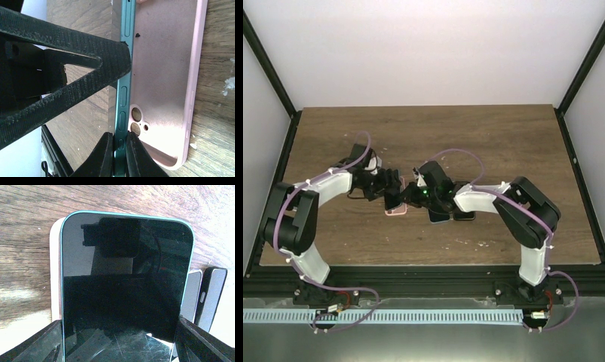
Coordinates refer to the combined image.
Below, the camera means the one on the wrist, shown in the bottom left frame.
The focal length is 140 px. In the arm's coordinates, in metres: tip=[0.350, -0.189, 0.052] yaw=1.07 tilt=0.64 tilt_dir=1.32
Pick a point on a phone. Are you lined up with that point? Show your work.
Phone: pixel (125, 281)
Where the gripper would land if lowered straight down: (119, 327)
Offset right in the image ≈ 0.003 m
Offset up in the image ≈ 0.032 m
Image right, in the arm's axes = (cos(yaw), sin(yaw)) = (cos(1.07), sin(1.07)) = (0.480, 0.877)
Image up, in the arm's axes = (-sin(yaw), cos(yaw)) = (-0.877, 0.480)
Move = offset right * image right + offset up * image up = 0.003 * (0.480, 0.877) + 0.032 * (-0.877, 0.480) = (-0.027, 0.018) m
New position = tip + move = (0.350, -0.189) + (-0.027, 0.018) = (0.323, -0.171) m
Distance to move = sqrt((-0.027)^2 + 0.018^2) = 0.032 m
Lined up (within 0.02 m)? 0.032 >= 0.02, so no
